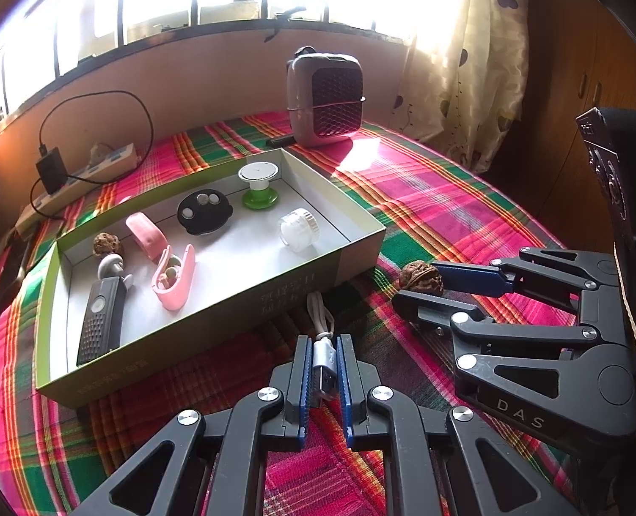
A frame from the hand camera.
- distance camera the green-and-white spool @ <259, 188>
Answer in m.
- 0.214 meters
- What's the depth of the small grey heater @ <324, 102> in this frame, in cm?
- 28.8 centimeters
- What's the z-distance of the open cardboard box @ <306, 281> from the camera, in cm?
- 14.4 centimeters
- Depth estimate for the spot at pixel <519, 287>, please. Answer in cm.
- 11.9 centimeters
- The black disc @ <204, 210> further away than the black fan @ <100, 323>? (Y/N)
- Y
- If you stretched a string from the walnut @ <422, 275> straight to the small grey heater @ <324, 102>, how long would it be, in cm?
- 25.9 centimeters
